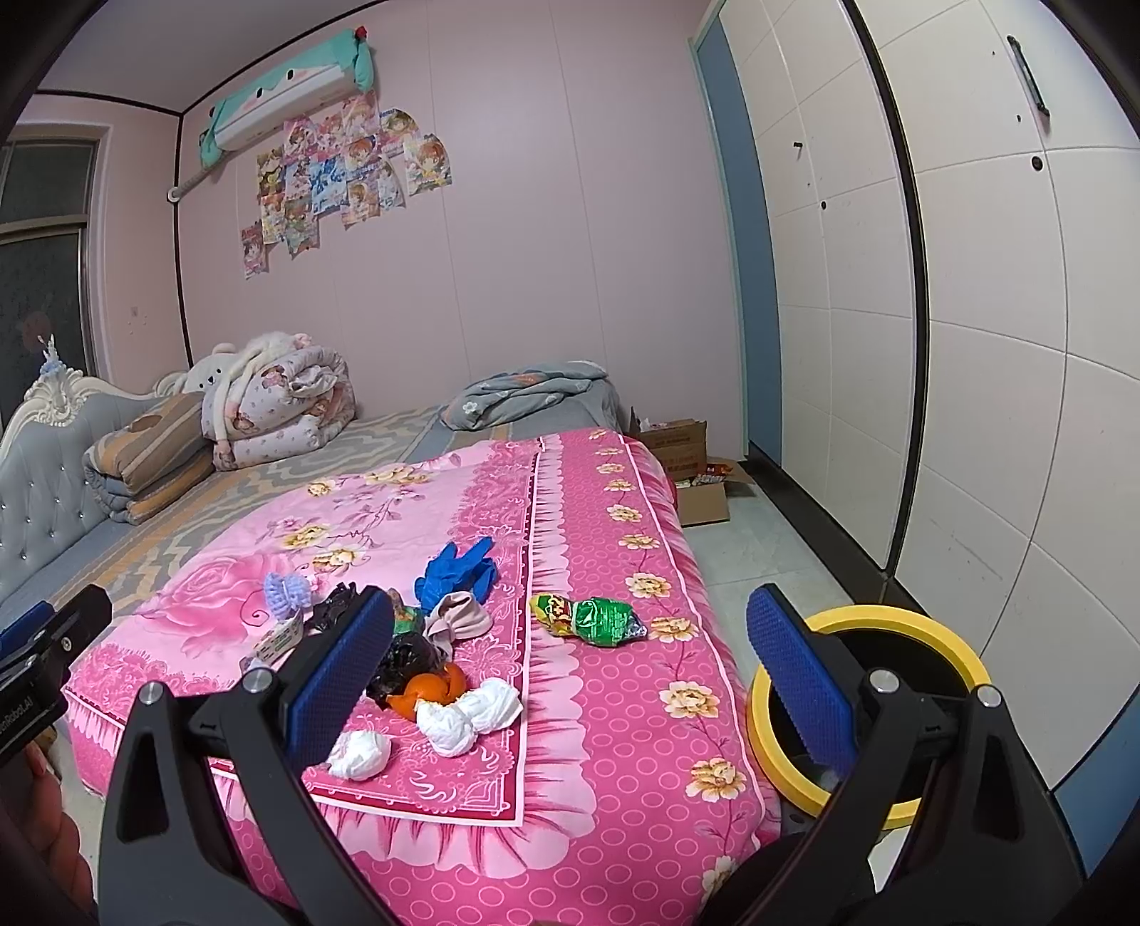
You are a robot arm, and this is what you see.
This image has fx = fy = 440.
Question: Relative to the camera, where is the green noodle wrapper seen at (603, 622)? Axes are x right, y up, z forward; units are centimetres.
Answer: (2.8, -14.6, 38.0)

